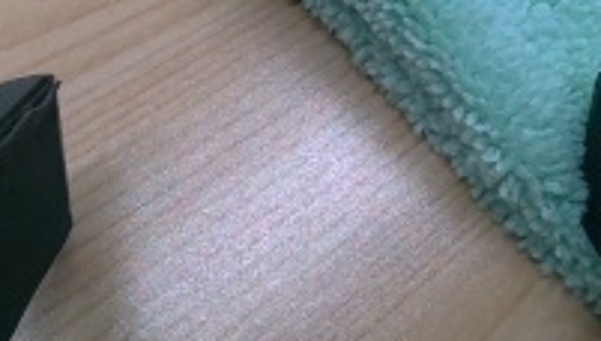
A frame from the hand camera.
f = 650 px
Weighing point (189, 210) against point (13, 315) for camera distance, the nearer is point (13, 315).
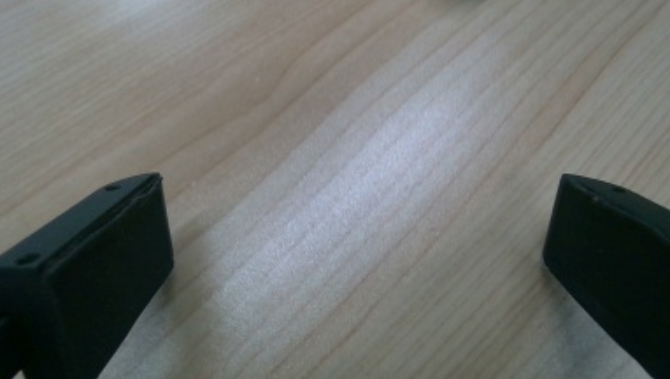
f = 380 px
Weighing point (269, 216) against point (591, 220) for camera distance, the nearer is point (591, 220).
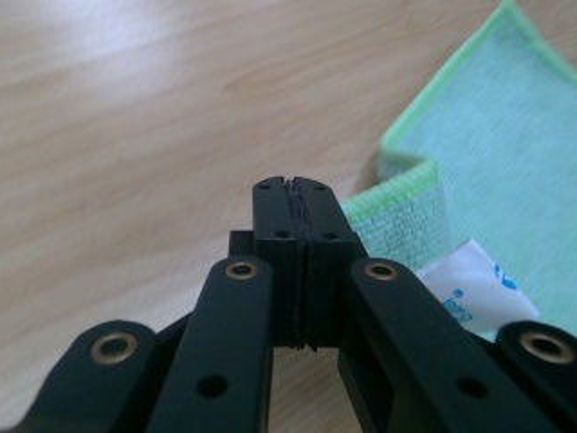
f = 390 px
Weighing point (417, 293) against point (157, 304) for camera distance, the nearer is point (417, 293).
